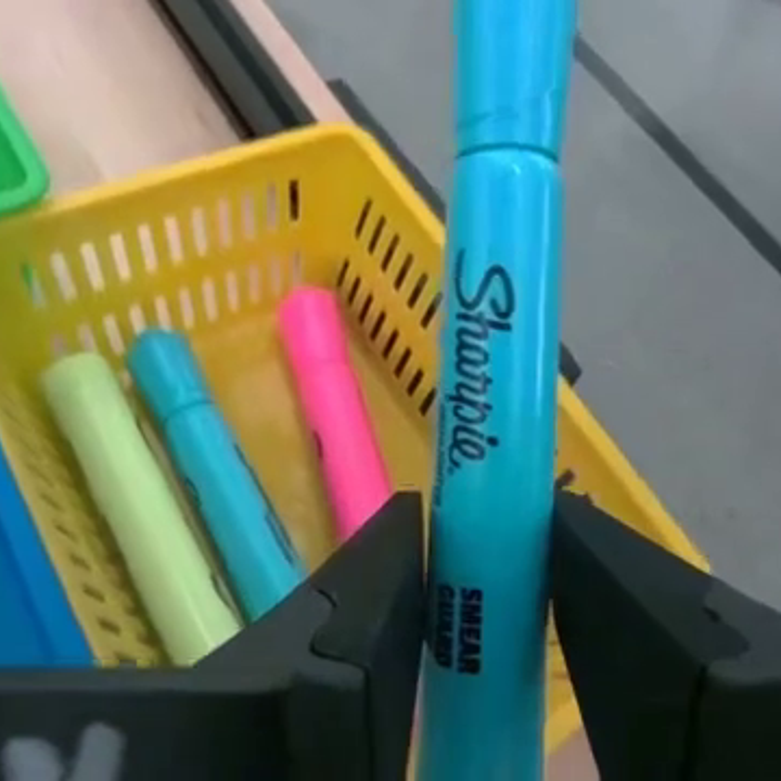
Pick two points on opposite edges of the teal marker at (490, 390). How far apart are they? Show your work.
True span ~ 1.6 cm
Opposite edges: (440, 388), (557, 393)
Apparent span = sqrt((557 - 440)**2 + (393 - 388)**2) = 117 px
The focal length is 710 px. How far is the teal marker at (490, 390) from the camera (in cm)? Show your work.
Distance = focal length * true span / apparent span = 710 * 1.6 / 117 = 9.7 cm
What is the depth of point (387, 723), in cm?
6.8
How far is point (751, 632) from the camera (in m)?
0.06
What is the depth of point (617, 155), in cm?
165.8
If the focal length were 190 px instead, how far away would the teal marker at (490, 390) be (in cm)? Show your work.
Distance = focal length * true span / apparent span = 190 * 1.6 / 117 = 2.6 cm
